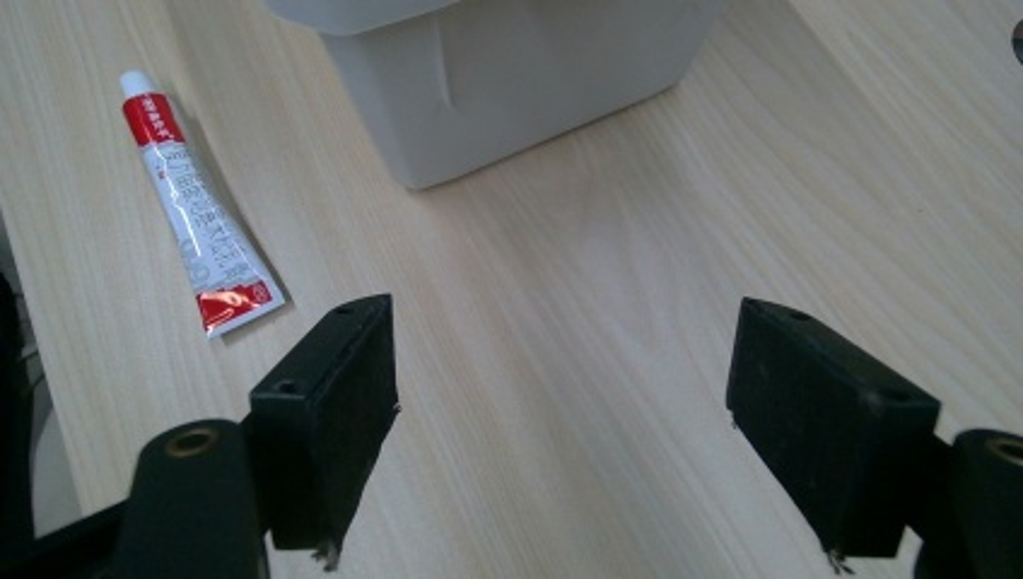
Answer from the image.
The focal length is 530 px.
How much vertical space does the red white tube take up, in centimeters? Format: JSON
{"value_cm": 2.1}
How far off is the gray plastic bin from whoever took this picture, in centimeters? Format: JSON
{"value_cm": 17.9}
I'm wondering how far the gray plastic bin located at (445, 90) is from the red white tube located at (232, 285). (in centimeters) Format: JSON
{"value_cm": 12.6}
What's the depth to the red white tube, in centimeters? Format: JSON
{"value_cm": 22.4}
